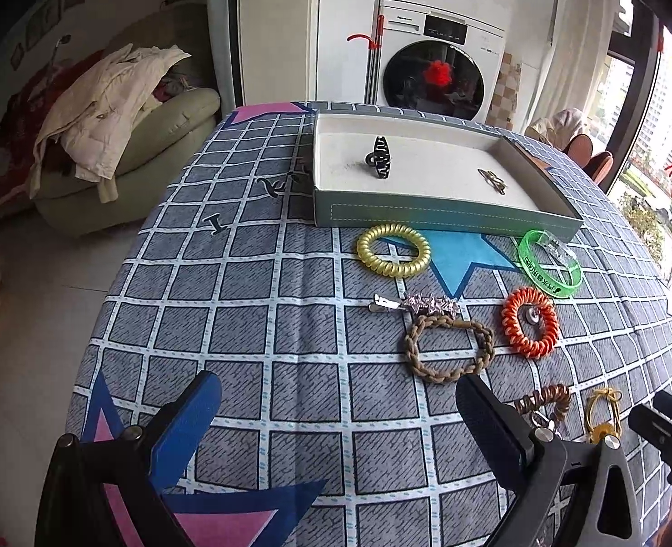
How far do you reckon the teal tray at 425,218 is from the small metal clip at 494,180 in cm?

Around 15.6 cm

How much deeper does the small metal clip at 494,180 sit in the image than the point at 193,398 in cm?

Around 21.1 cm

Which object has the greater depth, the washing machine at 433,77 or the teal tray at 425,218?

The washing machine

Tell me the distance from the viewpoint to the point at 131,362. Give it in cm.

Around 14.4 cm

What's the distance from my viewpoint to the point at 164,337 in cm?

Around 16.1 cm

